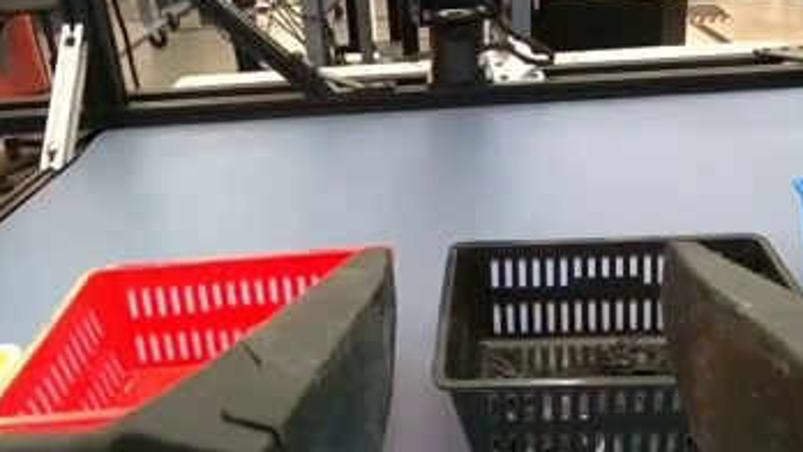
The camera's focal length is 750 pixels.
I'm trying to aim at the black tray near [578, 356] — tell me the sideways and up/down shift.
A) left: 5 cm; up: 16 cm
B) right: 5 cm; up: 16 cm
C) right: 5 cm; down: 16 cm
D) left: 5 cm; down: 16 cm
C)

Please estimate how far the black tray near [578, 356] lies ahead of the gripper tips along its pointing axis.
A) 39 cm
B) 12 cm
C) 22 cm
C)

